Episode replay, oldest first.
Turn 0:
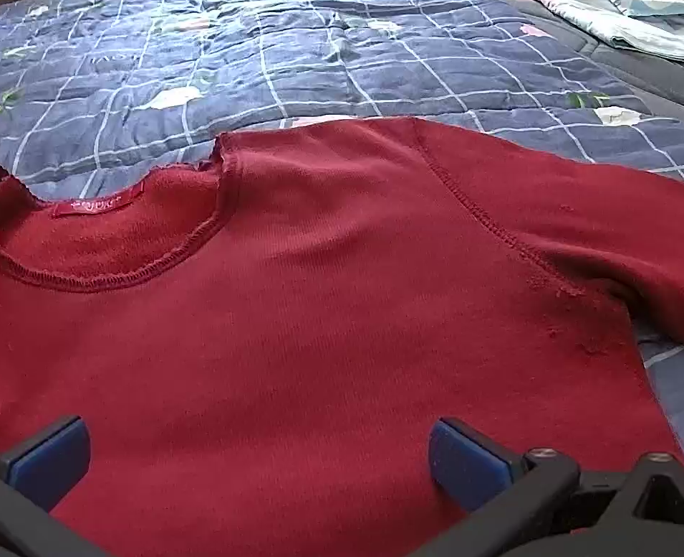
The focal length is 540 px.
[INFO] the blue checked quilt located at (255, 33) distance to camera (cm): 50.6
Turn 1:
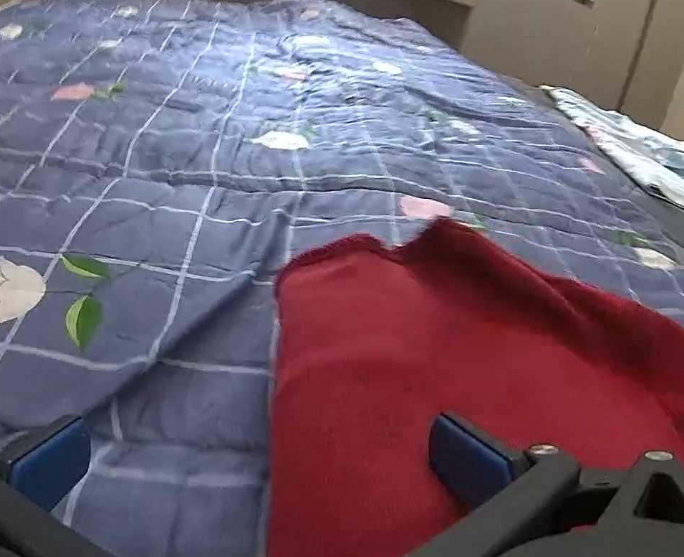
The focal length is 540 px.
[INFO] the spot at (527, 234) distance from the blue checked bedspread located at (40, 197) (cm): 34.9
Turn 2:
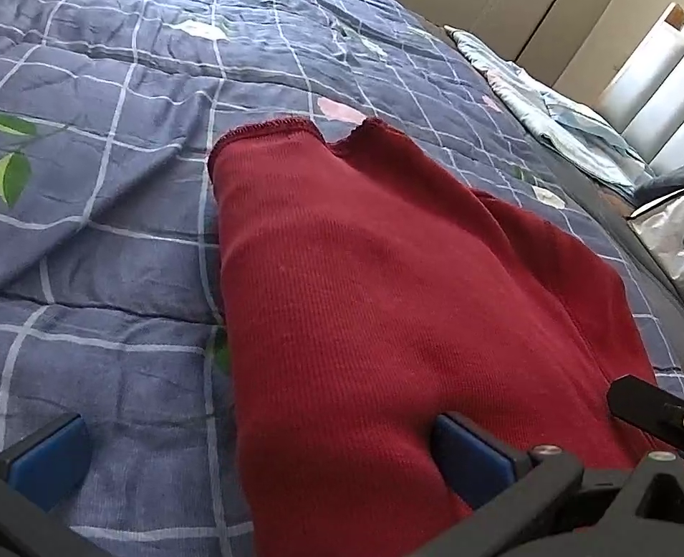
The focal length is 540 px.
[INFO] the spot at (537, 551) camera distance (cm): 6.4
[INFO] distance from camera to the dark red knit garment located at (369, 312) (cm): 15.4
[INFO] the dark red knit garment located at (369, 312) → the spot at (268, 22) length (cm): 42.1
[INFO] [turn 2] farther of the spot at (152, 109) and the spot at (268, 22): spot at (268, 22)
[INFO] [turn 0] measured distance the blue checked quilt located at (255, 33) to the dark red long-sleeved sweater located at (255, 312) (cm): 40.8
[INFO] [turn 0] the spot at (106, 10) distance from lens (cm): 70.0
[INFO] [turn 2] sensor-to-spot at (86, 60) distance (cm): 28.8
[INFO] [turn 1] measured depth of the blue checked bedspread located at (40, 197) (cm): 29.0
